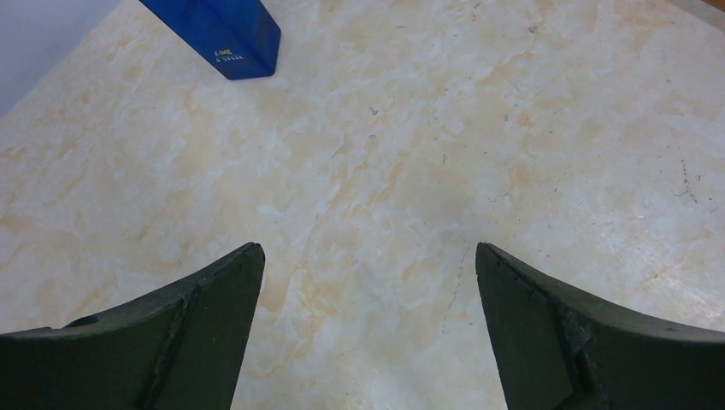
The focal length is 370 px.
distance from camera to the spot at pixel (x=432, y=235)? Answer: Maybe 30.0 cm.
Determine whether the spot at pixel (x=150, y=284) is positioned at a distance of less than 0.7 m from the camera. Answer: yes
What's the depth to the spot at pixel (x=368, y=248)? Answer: Maybe 31.2 cm.
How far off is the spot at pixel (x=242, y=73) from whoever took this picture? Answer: It's about 38.2 cm away.
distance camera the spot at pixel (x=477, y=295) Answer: Looks like 27.9 cm.
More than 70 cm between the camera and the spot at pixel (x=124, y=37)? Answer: no
